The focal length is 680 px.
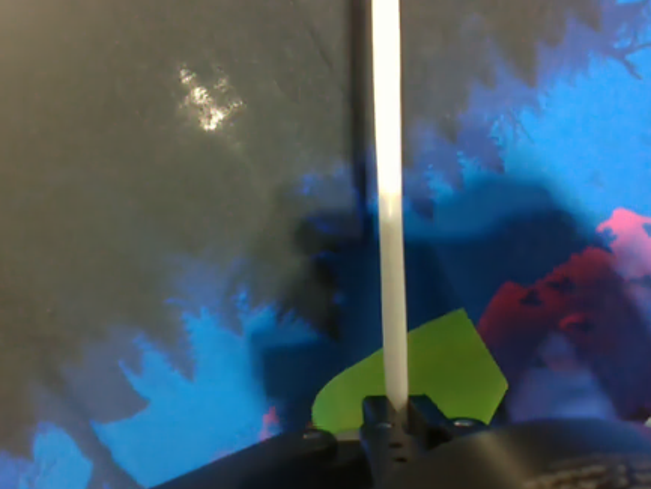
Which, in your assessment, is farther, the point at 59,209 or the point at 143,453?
the point at 143,453

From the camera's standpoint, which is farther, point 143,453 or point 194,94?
point 143,453

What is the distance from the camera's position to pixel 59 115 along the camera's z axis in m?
0.365

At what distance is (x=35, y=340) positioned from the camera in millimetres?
381

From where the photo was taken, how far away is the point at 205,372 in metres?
0.394

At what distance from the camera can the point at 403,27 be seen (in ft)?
1.250

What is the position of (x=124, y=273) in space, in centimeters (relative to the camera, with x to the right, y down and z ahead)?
(-11.5, 1.6, 38.1)

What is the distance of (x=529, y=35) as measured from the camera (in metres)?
0.390

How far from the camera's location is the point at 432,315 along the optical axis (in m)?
0.405

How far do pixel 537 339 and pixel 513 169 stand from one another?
0.337ft

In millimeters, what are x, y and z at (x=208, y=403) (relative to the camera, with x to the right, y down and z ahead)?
(-69, 94, 397)

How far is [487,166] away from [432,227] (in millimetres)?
47

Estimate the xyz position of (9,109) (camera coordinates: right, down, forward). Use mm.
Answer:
(-171, -73, 362)

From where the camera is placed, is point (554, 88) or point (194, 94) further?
point (554, 88)

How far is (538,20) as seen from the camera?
390 millimetres

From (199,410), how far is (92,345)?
0.073 metres

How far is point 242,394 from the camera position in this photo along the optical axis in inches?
15.70

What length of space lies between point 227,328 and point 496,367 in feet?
0.524

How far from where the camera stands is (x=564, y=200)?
40.5cm

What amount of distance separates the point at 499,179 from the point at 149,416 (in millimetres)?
246

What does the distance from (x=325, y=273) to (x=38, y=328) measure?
16.8 centimetres
